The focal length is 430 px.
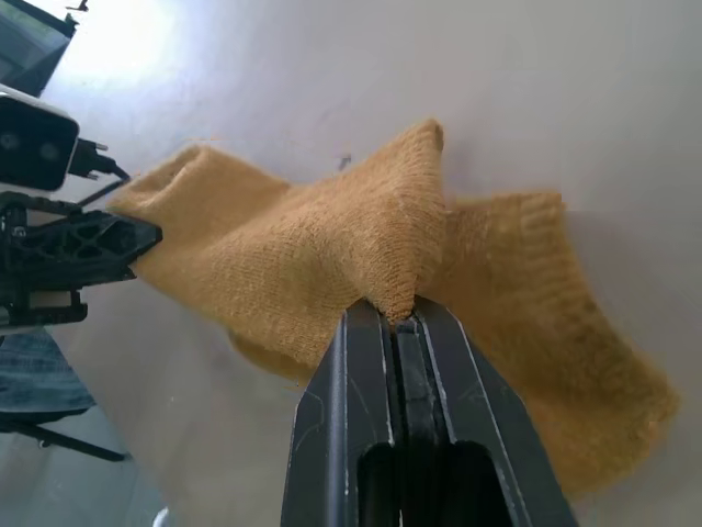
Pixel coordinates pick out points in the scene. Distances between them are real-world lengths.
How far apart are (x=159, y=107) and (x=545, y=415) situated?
1.197ft

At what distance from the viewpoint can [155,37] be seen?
1.388ft

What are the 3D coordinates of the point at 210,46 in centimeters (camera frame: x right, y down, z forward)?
(-10.8, -17.3, 34.1)

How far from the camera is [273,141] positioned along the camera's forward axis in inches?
9.76

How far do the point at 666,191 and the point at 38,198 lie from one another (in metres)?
0.250

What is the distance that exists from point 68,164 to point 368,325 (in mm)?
216

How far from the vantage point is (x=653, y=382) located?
3.95 inches

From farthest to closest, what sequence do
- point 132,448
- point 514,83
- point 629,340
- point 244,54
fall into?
1. point 244,54
2. point 132,448
3. point 514,83
4. point 629,340

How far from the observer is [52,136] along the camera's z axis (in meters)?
0.211

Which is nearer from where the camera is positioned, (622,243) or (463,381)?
(463,381)

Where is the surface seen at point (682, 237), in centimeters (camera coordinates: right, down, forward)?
(9.5, -0.8, 12.1)

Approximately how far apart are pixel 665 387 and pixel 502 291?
0.046 m

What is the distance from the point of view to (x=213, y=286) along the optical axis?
160mm

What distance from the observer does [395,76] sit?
0.690ft

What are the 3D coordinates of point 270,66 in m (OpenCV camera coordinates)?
(-0.049, -0.128, 0.278)

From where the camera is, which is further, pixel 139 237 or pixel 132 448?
pixel 132 448

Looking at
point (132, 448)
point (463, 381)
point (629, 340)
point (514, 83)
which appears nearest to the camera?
point (463, 381)

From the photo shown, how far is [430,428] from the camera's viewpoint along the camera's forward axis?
0.198ft

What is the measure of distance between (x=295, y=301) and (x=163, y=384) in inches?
5.81

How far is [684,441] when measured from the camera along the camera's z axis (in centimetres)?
10.1

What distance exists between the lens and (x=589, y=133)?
146mm

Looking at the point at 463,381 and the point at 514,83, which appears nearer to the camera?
the point at 463,381
